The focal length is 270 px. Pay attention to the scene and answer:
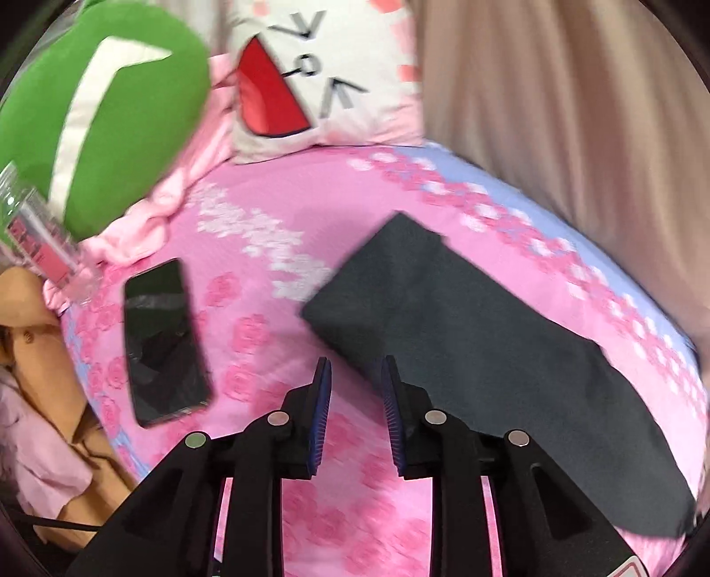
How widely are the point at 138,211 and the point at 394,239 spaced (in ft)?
0.94

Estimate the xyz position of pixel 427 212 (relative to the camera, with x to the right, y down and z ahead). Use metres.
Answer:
(0.095, -0.115, 0.345)

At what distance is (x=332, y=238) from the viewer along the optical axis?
0.949 ft

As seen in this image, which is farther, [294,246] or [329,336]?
[294,246]

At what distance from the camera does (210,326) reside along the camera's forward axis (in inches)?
8.33

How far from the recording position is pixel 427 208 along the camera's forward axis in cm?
35.1

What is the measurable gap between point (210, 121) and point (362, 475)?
18.78 inches

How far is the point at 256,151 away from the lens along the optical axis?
14.15 inches

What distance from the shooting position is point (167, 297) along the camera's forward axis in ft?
0.69

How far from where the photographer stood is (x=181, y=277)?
227mm

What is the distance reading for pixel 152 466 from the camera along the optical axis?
135mm

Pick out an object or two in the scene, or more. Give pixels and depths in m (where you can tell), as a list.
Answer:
- white cartoon pillow (319, 76): 0.302 m
- pink rose bedsheet (266, 284): 0.243 m
- black phone (162, 342): 0.187 m
- green cushion (102, 111)

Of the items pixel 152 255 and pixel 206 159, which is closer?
pixel 152 255

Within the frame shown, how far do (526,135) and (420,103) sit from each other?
21.6cm

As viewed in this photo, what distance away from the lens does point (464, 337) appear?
0.690ft

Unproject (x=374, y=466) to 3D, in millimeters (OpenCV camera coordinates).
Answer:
(13, 119, 169)

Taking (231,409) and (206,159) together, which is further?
(206,159)

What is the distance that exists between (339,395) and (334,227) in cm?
18.4
